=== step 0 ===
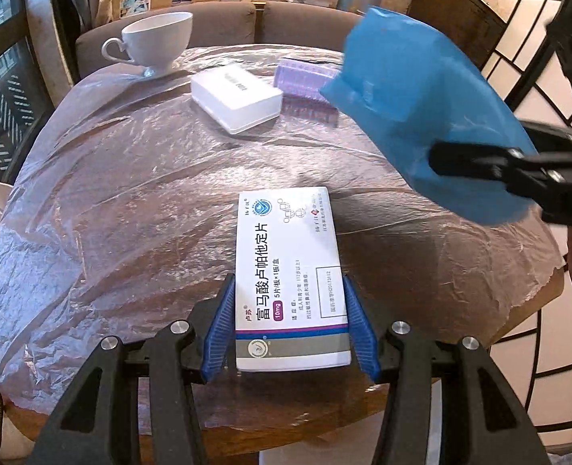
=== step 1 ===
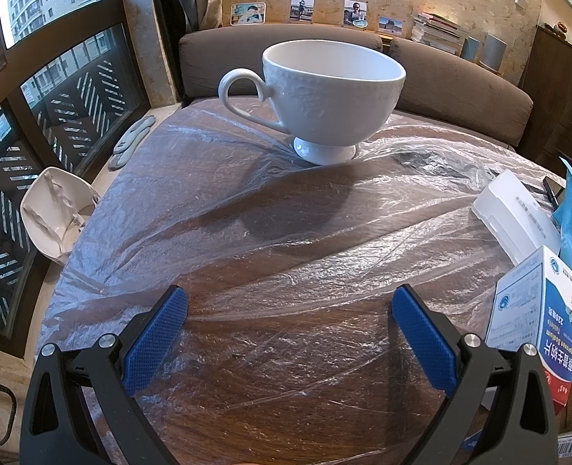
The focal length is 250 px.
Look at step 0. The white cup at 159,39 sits 16 centimeters from the camera.
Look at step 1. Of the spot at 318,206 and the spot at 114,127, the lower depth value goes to the spot at 318,206.
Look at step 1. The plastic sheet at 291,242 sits 13 centimeters from the camera.
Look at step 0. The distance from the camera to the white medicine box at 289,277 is 10 centimeters.
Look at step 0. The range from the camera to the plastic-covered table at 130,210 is 14 centimeters.
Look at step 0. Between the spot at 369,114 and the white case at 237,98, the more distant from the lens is the white case at 237,98.
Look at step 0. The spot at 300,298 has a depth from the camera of 10 centimeters.
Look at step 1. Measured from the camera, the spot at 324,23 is 85 centimeters away.
